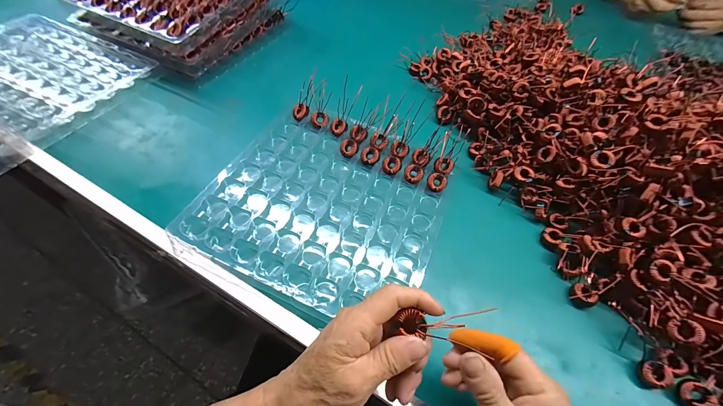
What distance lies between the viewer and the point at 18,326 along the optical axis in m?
0.918

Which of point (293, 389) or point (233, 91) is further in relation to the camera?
point (233, 91)

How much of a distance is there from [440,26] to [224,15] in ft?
1.416

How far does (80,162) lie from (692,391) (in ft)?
2.510

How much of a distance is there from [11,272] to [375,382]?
1364 millimetres

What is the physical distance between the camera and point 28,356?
35.18 inches

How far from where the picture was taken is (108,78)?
49.7 centimetres

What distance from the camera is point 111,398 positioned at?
86.4 cm

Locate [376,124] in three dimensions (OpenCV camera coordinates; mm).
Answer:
(23, -119, 465)

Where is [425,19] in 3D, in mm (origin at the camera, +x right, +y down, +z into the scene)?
(142, -407, 679)

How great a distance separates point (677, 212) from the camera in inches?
13.42

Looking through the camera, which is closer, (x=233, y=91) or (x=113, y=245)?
(x=233, y=91)

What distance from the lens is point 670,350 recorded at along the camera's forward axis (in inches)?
12.53

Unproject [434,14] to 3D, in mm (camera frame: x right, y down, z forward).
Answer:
(163, -423, 689)

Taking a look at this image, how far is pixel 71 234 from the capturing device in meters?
0.963

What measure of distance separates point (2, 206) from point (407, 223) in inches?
54.04

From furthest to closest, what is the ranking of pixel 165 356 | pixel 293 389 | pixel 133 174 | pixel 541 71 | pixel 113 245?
pixel 165 356 > pixel 113 245 > pixel 541 71 > pixel 133 174 > pixel 293 389

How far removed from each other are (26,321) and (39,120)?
0.877 meters

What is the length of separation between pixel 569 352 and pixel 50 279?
1361 millimetres

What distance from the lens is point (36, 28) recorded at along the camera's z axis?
1.819ft

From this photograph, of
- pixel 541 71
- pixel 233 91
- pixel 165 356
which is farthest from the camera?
pixel 165 356

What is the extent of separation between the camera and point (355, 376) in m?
0.208

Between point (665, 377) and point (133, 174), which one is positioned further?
point (133, 174)
